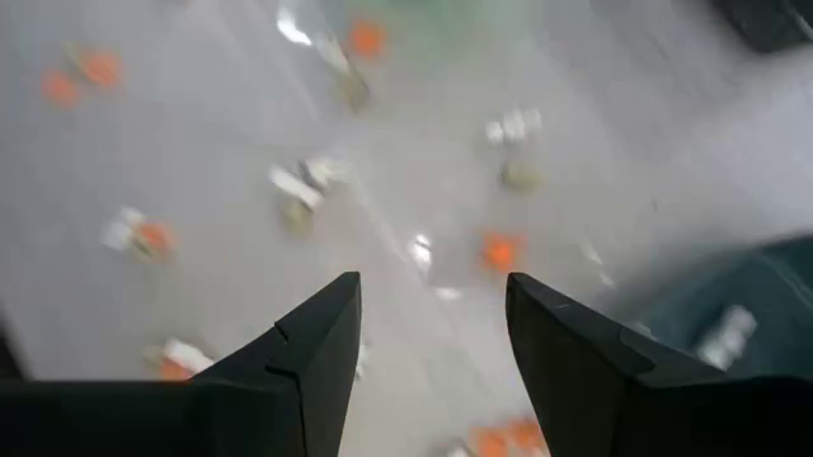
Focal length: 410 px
- For alignment with the white trinket, how should the TCP move sideways and vertically in the tool frame? Spell it out.
- right by seven inches and down by three inches
- how far do I still have to push forward to be even with the trinkets
Spell it out.
- six inches
- Robot self-check: advance 8 inches in gripper direction; still short of the white trinket? Return a boolean.
- false
- How far do I shift left or right to line up with the trinkets? Spell it out.
- right by two inches
